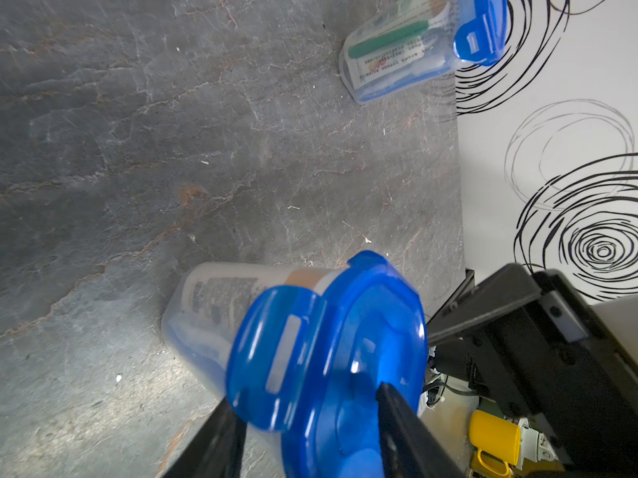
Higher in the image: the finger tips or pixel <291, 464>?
the finger tips
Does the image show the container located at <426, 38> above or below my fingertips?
above
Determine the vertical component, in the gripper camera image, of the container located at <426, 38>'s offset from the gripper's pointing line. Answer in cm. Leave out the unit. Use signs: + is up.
13.3
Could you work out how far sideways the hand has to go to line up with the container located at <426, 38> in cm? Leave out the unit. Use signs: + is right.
10.6
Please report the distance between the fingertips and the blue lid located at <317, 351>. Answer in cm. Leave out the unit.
2.5
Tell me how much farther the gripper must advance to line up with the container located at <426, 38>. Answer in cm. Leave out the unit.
23.4
